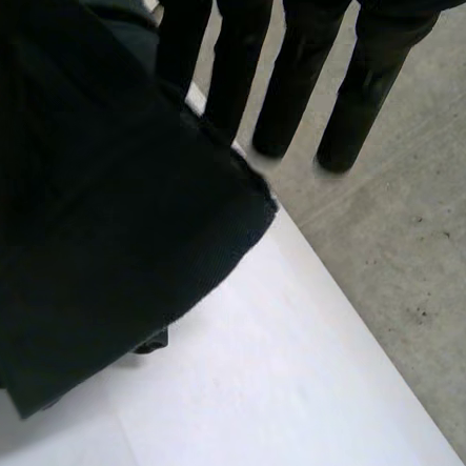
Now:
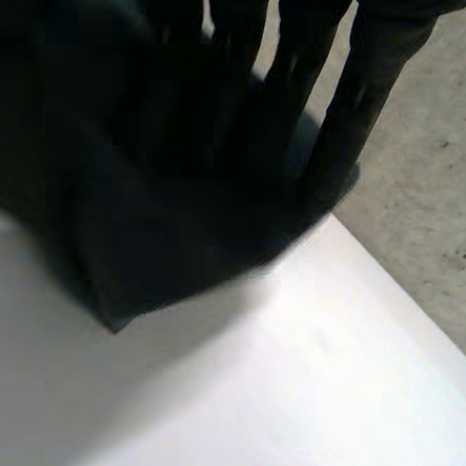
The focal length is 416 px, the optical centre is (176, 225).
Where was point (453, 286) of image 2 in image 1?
[411, 336]
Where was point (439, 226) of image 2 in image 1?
[406, 286]
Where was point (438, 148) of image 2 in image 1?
[414, 222]
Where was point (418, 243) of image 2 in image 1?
[388, 297]
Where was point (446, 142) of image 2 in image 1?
[421, 218]
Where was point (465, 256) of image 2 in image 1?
[423, 313]
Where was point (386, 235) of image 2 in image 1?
[363, 286]
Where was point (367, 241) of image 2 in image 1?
[347, 288]
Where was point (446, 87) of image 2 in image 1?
[427, 173]
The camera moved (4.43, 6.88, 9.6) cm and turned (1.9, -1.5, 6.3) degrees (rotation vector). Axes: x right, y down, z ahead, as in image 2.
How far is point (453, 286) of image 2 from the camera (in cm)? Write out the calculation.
In image 1: (411, 336)
Lens distortion: small
Without the rotation = (411, 336) rotated by (-1.9, 1.5, -6.3) degrees = (440, 325)
Disparity in y = 325 - 286 = 39 px
Pixels from centre = 325 - 225 = 100 px
Depth = (focal length · move down - pixels from centre · move ahead) / disparity = (416 · 6.88 - 100 · 9.6) / 39 = (2862.08 - 960) / 39 = 1902.08 / 39 = 48.8 cm
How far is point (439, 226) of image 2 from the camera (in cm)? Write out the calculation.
In image 1: (406, 286)
Lens distortion: small
Without the rotation = (406, 286) rotated by (-1.9, 1.5, -6.3) degrees = (428, 274)
Disparity in y = 274 - 226 = 48 px
Pixels from centre = 274 - 225 = 49 px
Depth = (focal length · move down - pixels from centre · move ahead) / disparity = (416 · 6.88 - 49 · 9.6) / 48 = (2862.08 - 470.4) / 48 = 2391.68 / 48 = 49.8 cm
